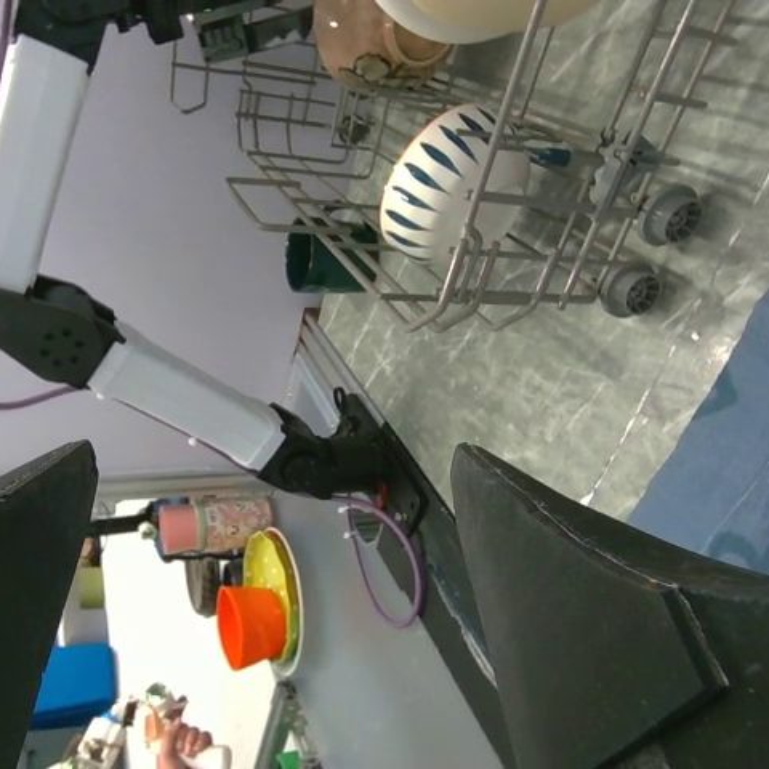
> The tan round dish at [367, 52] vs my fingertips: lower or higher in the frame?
Higher
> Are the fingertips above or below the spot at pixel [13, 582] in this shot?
Above
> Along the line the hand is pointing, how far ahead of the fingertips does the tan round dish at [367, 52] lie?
About 43.5 cm
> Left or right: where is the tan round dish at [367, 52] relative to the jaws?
Right
